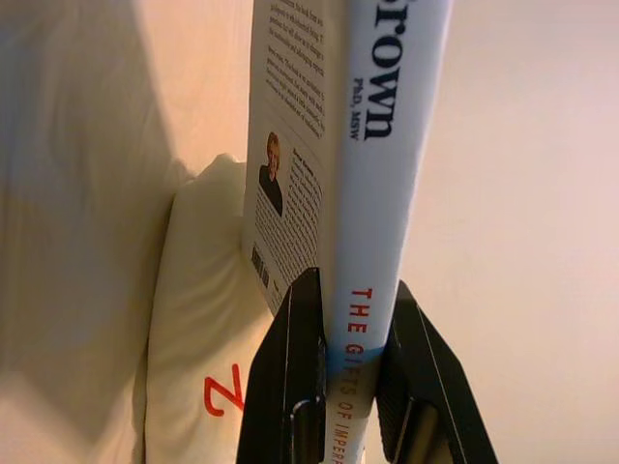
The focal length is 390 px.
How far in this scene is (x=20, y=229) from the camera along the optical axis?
5.53 inches

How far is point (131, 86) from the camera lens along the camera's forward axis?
0.20 metres

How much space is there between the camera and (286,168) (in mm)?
140

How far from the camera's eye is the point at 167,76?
0.23 m

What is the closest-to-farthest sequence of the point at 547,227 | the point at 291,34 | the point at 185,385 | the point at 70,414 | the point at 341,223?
the point at 341,223
the point at 291,34
the point at 70,414
the point at 185,385
the point at 547,227

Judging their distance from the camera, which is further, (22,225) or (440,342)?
(22,225)

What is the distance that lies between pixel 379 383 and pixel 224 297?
17.2 centimetres

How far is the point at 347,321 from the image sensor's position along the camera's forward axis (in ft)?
0.23

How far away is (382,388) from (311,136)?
0.236ft

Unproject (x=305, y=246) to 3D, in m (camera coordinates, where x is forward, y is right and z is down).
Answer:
(0.132, -0.002, 0.006)

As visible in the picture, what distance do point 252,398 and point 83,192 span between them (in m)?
0.14

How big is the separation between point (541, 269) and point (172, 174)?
32.82 inches

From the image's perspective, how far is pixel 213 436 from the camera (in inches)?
8.72

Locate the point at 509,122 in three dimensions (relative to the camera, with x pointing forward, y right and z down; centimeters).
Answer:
(85.4, 43.2, -22.8)

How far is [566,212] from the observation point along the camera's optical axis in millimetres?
824

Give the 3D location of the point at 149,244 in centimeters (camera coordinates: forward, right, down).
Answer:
(21.4, -8.8, 0.9)

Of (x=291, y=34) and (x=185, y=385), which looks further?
(x=185, y=385)

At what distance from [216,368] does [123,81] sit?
0.16 meters

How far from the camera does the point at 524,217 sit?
839mm

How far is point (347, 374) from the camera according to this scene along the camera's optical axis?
0.255ft

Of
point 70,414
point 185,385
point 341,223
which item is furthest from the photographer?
point 185,385

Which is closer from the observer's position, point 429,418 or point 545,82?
point 429,418

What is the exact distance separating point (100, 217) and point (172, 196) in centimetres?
6.0
